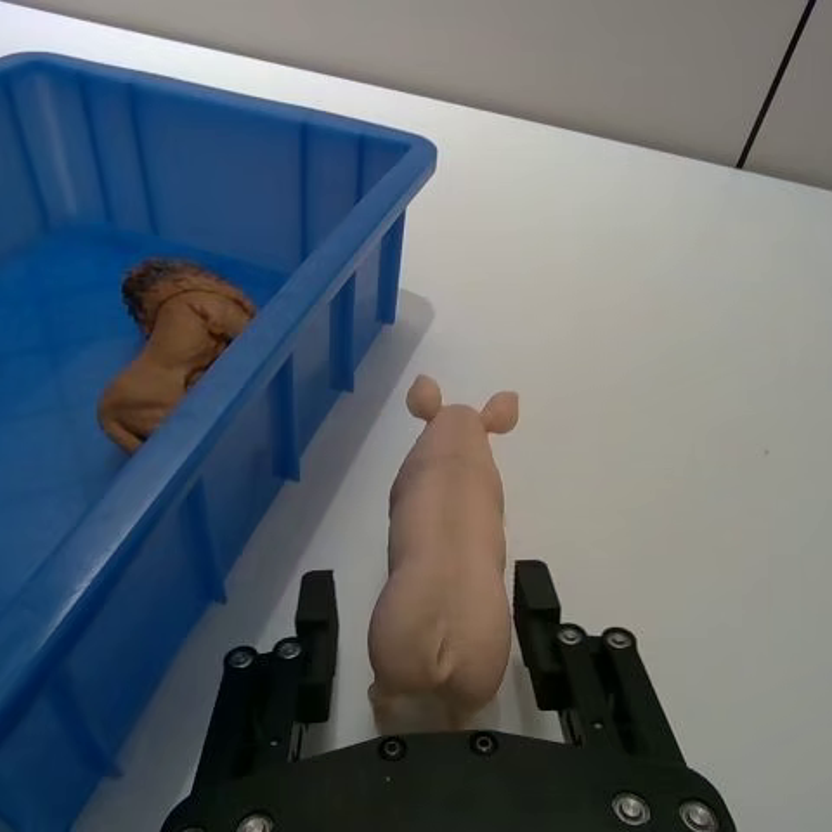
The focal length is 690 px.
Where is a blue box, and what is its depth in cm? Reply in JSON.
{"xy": [290, 127], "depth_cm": 25.8}
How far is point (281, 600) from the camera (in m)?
0.191
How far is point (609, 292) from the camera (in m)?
0.333
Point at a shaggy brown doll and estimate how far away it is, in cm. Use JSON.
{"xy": [169, 356], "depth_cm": 21.2}
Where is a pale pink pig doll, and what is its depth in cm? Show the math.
Position in the image: (444, 522)
Endpoints: (388, 554), (504, 558)
Size in the image = sqrt((504 - 388)**2 + (558 - 554)**2) = 116 px
Physical size ~ 2.6 cm
Depth = focal length * physical size / size in the image = 690 * 2.6 / 116 = 15.5 cm
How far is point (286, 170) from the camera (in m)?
0.269
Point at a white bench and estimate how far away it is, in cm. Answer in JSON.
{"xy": [687, 347], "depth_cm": 30.7}
